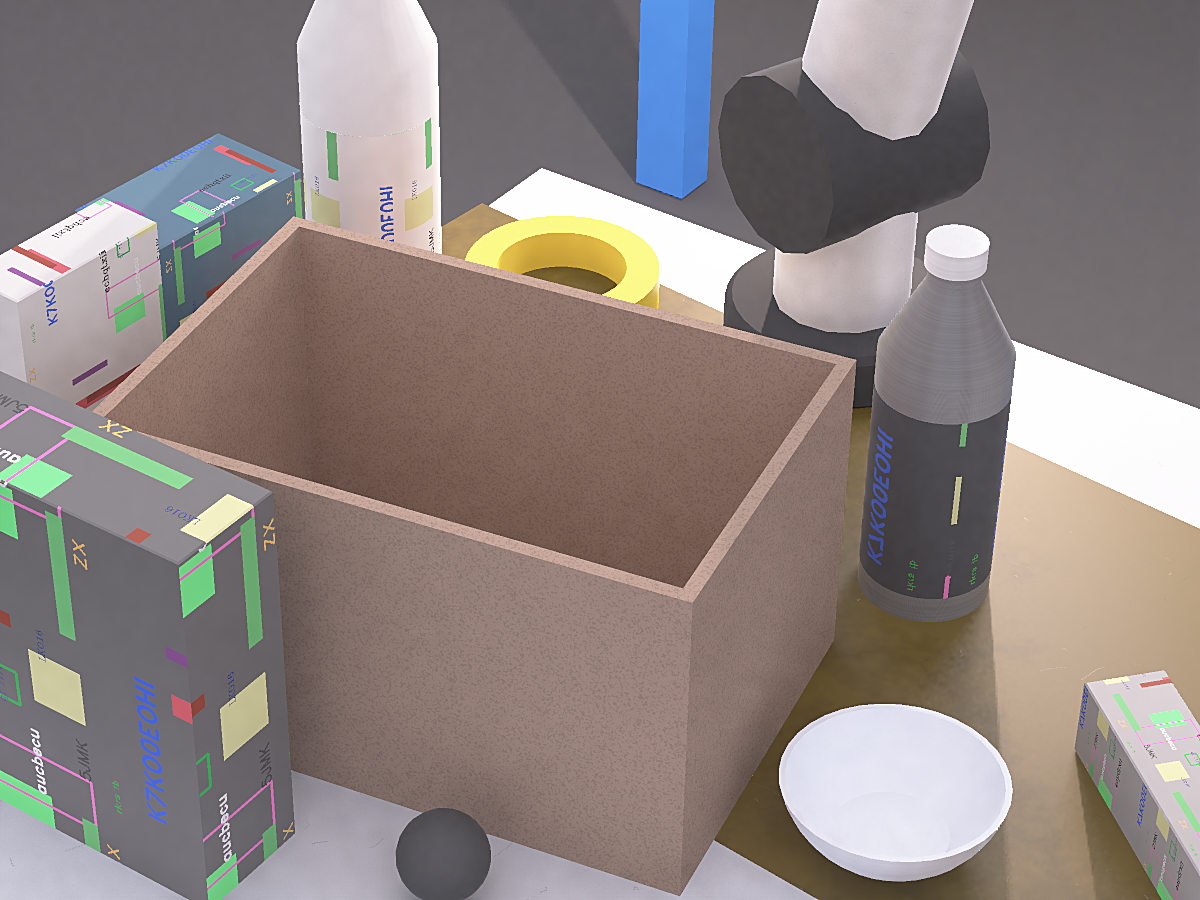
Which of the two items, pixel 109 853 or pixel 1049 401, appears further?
pixel 1049 401

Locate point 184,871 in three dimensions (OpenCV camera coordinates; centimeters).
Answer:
(-18.5, 18.8, 129.6)

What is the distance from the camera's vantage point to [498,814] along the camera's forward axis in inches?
52.52

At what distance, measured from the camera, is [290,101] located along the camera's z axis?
3389 mm

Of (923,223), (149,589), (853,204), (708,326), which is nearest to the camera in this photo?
(149,589)

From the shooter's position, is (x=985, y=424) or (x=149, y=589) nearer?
(x=149, y=589)

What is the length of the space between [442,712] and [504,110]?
6.989 feet

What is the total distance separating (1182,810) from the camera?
1301mm

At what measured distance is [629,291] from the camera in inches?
66.01

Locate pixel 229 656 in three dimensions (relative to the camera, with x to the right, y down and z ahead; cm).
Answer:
(-15.8, 8.8, 124.2)

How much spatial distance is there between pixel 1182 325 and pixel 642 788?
1864 millimetres

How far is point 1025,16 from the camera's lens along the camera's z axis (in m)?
3.59

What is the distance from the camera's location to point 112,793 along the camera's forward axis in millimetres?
1299

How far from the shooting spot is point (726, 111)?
1592 mm

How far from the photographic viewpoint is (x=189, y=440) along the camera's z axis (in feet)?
4.59

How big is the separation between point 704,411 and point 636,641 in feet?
0.65

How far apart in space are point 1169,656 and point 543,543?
1.056ft
